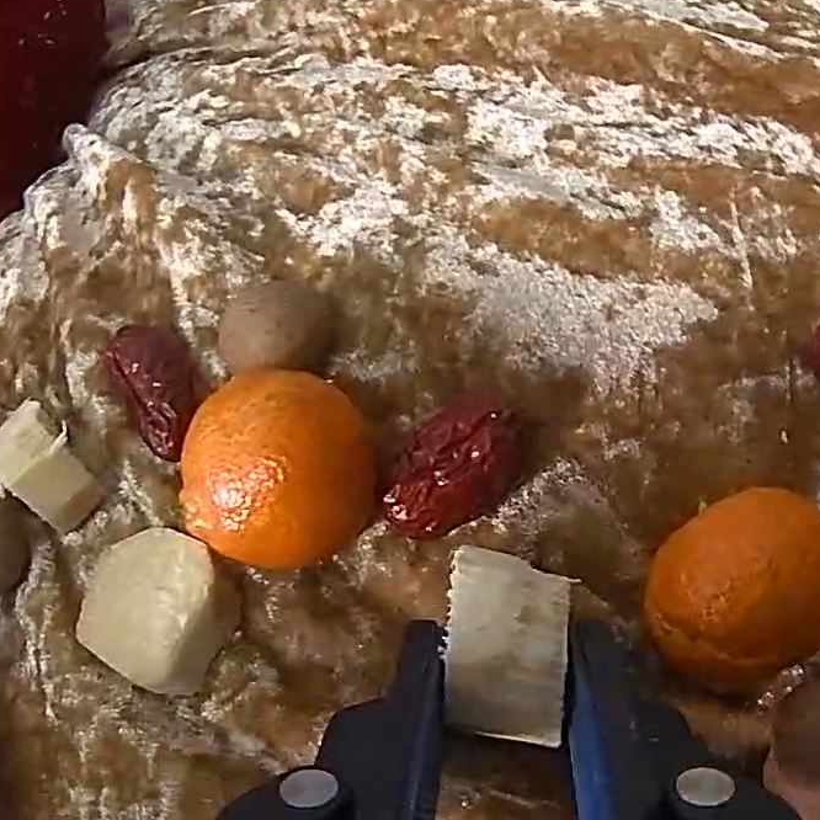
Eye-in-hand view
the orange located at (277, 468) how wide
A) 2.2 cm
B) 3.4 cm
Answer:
B
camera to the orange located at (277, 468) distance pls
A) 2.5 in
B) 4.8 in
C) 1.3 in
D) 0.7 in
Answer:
B
